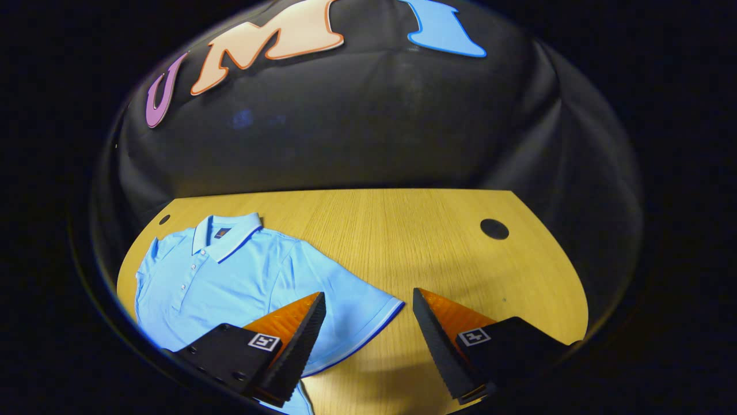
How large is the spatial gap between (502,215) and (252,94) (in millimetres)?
582

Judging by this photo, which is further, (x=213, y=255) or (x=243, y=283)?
(x=213, y=255)

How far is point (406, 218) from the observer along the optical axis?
31.3 centimetres

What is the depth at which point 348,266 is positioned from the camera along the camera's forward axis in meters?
0.233

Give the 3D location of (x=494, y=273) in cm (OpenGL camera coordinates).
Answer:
(17.6, -9.7, -20.0)

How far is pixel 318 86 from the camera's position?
250 mm

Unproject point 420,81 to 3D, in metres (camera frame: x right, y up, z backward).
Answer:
(0.093, 0.268, -0.244)

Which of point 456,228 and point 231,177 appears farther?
point 231,177

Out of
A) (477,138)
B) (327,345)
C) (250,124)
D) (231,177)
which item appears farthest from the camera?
(231,177)

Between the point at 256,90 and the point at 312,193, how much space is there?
29.6 cm

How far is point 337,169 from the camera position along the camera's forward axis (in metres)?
0.374

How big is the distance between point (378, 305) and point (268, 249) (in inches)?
7.36

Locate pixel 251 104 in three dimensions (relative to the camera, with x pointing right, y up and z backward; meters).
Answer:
(-0.236, 0.248, -0.253)

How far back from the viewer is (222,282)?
0.187 m

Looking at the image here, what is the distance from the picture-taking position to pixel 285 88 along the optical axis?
24.4cm

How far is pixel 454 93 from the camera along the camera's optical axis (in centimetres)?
25.3

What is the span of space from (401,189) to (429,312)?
32.7 centimetres

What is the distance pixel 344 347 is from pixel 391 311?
2.71 inches

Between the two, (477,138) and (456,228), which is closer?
(456,228)

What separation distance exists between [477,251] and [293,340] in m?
0.267

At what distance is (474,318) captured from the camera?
0.268ft

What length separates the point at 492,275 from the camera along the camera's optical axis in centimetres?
19.8

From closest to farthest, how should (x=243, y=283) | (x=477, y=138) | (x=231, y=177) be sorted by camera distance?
1. (x=243, y=283)
2. (x=477, y=138)
3. (x=231, y=177)
